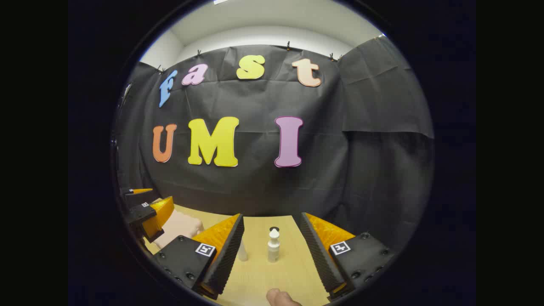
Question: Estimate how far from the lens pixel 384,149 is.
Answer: about 591 millimeters

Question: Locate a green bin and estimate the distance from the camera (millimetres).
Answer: I can't find the green bin in this picture.

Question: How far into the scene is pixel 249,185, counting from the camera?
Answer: about 798 millimeters

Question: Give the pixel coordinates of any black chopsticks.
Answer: The camera can't see the black chopsticks from here.

